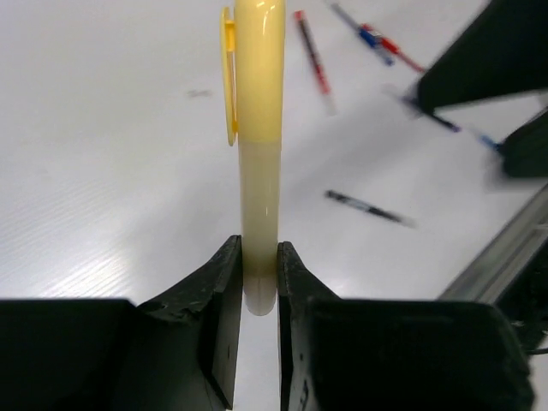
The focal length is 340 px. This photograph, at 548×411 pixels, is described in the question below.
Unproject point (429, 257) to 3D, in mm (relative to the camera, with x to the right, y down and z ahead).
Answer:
(216, 68, 464)

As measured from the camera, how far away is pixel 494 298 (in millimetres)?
482

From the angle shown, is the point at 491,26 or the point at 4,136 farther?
the point at 4,136

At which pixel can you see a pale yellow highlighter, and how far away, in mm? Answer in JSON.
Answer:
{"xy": [259, 128], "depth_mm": 102}

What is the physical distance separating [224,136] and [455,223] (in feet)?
1.16

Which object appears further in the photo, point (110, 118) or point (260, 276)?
point (110, 118)

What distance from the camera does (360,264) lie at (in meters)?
0.42

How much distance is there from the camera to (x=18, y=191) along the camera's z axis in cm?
30.3

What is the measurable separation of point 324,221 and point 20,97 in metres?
0.34

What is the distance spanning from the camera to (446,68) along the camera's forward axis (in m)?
0.15

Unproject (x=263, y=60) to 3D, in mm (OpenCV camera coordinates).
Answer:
(-3, -41, 92)

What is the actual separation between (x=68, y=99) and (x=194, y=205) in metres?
0.16

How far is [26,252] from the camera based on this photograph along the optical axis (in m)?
0.30

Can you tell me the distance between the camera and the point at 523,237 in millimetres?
520

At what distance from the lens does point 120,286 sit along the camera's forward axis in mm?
322

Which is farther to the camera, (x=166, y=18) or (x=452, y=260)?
(x=452, y=260)

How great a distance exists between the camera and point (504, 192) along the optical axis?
537 mm

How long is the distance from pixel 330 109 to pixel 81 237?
12.71 inches
